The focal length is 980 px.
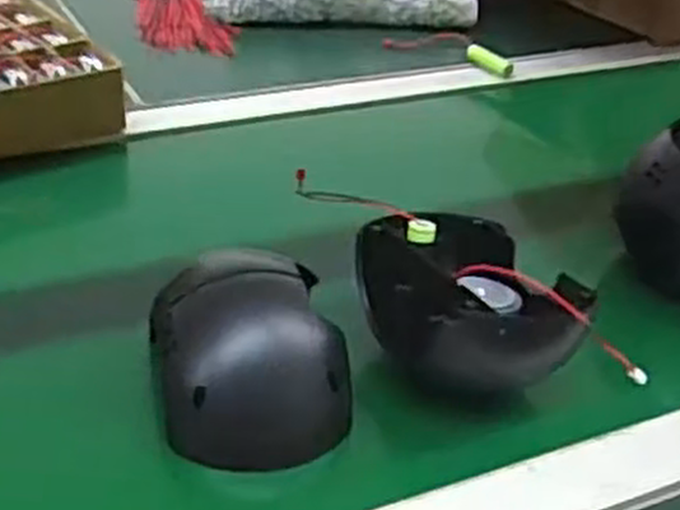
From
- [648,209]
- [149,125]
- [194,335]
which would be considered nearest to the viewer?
[194,335]

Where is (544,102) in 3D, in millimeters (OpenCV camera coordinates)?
(239, -178, 1158)

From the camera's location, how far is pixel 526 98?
1.169 m

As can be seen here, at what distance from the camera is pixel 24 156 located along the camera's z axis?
69.9 centimetres

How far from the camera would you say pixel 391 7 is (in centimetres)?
98.7

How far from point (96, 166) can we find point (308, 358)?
333mm

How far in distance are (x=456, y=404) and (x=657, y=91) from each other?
623 millimetres

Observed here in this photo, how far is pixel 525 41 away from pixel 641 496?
82.4 cm

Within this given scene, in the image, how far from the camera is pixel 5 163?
691 mm

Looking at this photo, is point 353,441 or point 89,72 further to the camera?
point 89,72

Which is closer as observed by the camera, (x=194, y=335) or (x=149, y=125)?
(x=194, y=335)

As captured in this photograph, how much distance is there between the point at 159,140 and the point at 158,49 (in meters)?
0.172

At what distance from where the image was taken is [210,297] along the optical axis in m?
0.481

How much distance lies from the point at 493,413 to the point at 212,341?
0.174 m

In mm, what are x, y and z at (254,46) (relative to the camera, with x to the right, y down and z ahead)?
(-83, -201, 943)

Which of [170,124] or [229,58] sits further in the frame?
[229,58]

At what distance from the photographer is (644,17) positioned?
3.188ft

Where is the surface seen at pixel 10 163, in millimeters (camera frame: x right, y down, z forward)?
(-235, -65, 693)

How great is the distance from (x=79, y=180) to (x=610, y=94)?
622mm

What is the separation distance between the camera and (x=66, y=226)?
0.718 meters

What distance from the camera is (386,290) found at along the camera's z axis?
524 millimetres

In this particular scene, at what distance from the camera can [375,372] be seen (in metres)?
0.558

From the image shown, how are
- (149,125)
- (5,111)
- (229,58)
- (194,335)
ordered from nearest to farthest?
(194,335), (5,111), (149,125), (229,58)
